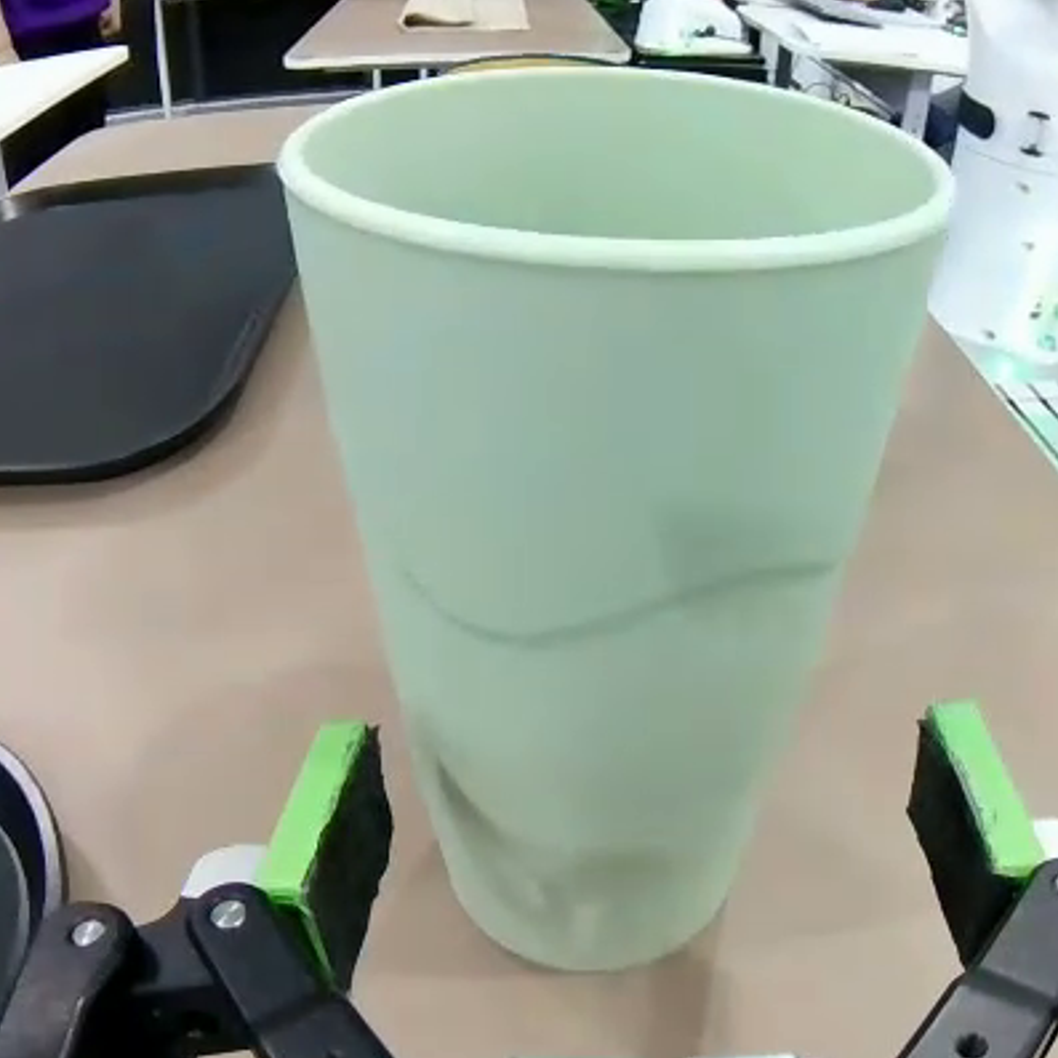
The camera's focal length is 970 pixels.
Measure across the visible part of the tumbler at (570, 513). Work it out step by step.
True size: about 6.9 cm
Edges: (366, 557), (882, 447)
Size in the image = sqrt((882 - 366)^2 + (557 - 447)^2) = 528 px
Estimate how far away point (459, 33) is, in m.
1.651
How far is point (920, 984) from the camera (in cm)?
18.3
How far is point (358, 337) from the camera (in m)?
0.100
